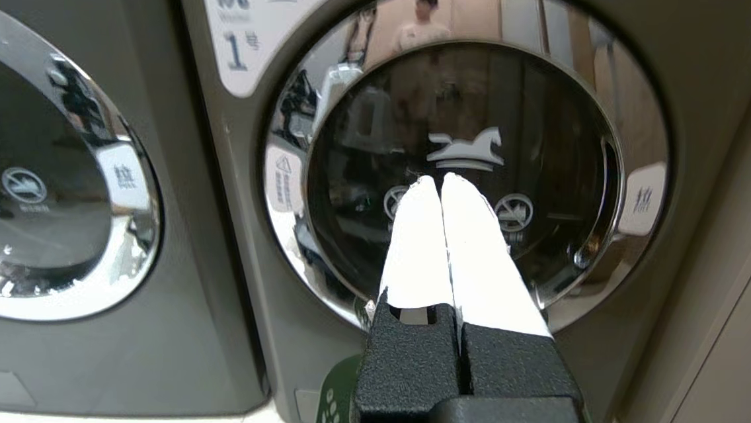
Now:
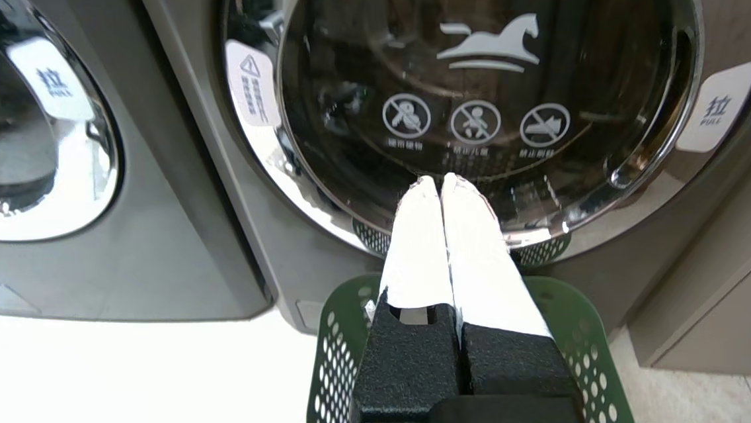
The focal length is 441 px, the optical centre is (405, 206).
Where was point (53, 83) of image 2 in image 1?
[124, 178]
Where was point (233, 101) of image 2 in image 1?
[265, 193]
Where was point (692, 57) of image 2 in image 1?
[617, 160]
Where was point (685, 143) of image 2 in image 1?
[626, 227]
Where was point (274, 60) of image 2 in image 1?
[303, 160]
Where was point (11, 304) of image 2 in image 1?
[11, 396]
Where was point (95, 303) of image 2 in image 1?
[93, 396]
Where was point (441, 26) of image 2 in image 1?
[429, 136]
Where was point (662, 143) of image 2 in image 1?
[607, 227]
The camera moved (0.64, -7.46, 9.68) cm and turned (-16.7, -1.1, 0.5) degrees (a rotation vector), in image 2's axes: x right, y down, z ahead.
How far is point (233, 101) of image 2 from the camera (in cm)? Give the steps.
Match in image 1: (265, 193)
Lens distortion: small
Without the rotation = (265, 193) rotated by (16.7, 1.1, -0.5) degrees = (267, 61)
Disparity in y = 61 − 101 = -40 px
Pixels from centre = 61 − 206 = -145 px
Depth = (focal length × move down − pixels from centre × move ahead) / disparity = (441 × (-7.46) − (-145) × 9.68) / (-40) = (-3289.86 − (-1403.6)) / (-40) = -1886.26 / (-40) = 47.2 cm
